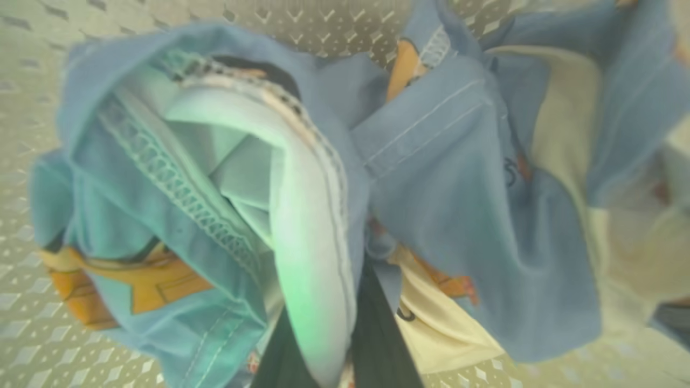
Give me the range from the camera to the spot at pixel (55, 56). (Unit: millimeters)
95 millimeters

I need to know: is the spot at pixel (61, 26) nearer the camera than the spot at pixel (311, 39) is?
yes

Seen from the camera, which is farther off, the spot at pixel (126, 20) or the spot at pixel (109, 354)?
the spot at pixel (109, 354)

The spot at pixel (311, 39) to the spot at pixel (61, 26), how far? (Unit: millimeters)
92 millimeters

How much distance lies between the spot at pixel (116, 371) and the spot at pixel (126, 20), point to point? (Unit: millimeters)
167 millimeters

